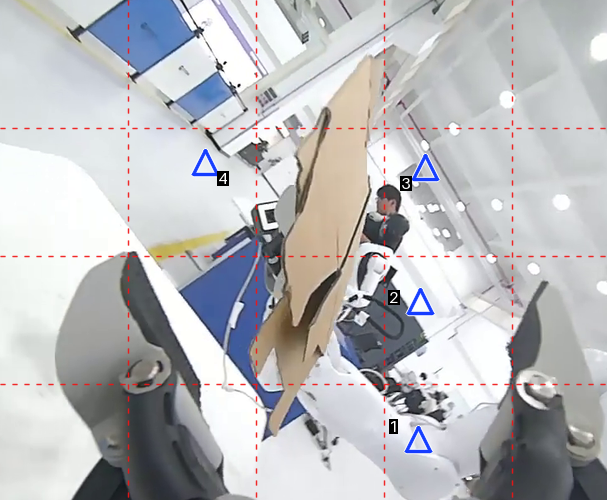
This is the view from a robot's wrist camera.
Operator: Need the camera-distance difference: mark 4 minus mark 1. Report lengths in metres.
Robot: The range offset of mark 4 beyond mark 1 is 5.53 m.
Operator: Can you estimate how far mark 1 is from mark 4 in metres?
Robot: The Euclidean distance from mark 4 to mark 1 measures 5.96 m.
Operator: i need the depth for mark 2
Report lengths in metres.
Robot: The z-distance from the camera to mark 2 is 7.37 m.
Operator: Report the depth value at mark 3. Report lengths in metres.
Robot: Mark 3 lies at roughly 7.53 m from the camera.
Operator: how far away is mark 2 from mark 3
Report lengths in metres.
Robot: Mark 3 and mark 2 are 2.57 m apart.
